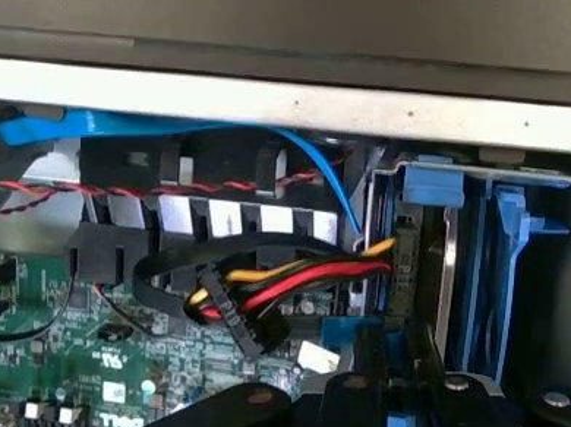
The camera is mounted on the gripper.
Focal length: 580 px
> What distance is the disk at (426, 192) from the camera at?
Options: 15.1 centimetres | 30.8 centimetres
15.1 centimetres
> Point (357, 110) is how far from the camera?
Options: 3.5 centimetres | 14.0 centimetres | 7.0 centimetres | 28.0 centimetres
14.0 centimetres
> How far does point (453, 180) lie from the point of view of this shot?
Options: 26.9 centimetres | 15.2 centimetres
15.2 centimetres
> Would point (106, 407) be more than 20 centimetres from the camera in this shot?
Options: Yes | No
Yes
